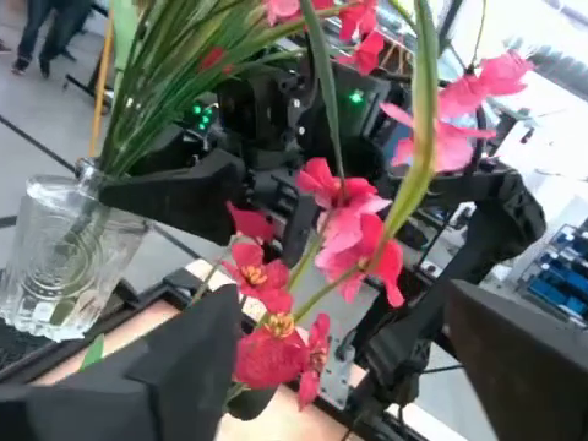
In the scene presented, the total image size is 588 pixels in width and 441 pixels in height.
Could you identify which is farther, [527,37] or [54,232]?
[527,37]

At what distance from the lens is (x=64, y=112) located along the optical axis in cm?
326.6

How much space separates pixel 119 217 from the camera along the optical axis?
22.9cm

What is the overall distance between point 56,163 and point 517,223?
9.044ft

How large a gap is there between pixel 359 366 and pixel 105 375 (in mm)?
701

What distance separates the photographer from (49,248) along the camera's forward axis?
216 millimetres

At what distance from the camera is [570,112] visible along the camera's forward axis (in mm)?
4106

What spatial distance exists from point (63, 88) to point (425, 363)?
4.19m

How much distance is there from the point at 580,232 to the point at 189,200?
494.1 cm

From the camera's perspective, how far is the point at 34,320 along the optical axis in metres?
0.23

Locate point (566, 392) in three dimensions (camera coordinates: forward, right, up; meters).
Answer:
(0.062, 0.044, -0.028)

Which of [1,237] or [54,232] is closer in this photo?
[54,232]

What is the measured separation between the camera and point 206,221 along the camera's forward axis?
0.25m

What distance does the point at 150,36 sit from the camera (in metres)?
0.21

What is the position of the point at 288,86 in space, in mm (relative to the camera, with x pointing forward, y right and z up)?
(265, -4, 89)

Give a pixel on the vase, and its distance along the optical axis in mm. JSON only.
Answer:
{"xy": [61, 265], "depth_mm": 221}

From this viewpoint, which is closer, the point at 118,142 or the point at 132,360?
the point at 132,360

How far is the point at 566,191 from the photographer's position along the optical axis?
4.19 metres
